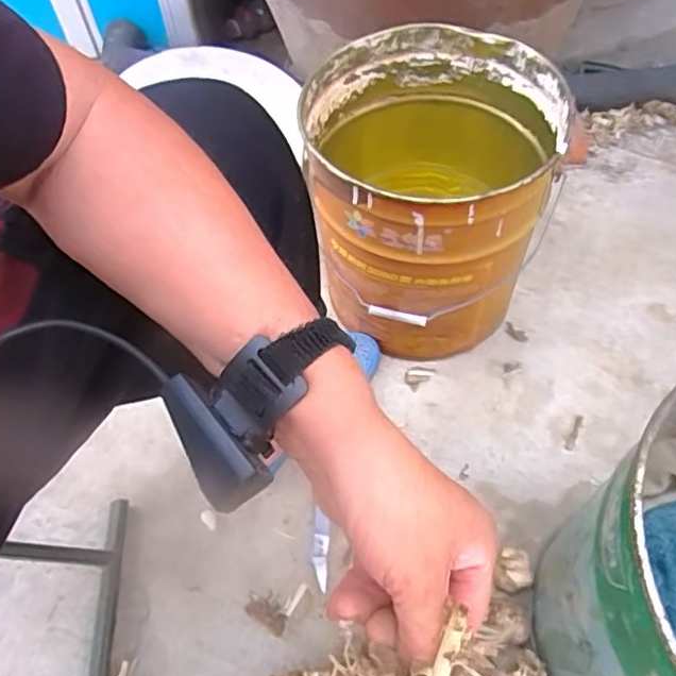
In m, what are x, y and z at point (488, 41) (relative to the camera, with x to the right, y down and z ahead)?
(0.185, -0.367, 0.714)

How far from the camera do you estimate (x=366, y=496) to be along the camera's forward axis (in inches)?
10.32

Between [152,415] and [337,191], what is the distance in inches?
16.74

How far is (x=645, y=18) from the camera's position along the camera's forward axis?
1133 mm

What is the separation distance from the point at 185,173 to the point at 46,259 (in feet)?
0.400

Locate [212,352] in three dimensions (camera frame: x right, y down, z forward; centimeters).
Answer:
(-6.3, 0.6, 29.9)

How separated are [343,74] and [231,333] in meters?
0.564

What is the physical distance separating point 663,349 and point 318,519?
533 mm

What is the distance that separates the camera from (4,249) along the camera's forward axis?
0.355 meters

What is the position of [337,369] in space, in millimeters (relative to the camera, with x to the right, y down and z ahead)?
(-1, 14, 279)

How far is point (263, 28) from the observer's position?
137.7 cm

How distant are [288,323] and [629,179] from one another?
952mm

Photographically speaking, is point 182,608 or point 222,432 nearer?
point 222,432

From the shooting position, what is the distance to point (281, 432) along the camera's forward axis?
0.963 ft

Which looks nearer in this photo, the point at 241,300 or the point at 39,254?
the point at 241,300

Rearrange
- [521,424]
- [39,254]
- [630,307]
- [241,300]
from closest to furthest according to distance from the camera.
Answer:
[241,300], [39,254], [521,424], [630,307]

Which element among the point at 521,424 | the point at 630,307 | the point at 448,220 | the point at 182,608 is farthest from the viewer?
the point at 630,307

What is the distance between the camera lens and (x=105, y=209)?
0.286m

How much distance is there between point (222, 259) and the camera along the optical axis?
0.939 ft

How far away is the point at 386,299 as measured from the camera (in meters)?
0.732

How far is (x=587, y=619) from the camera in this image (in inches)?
18.22

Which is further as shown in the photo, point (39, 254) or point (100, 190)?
point (39, 254)

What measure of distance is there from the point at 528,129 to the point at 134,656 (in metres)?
0.775
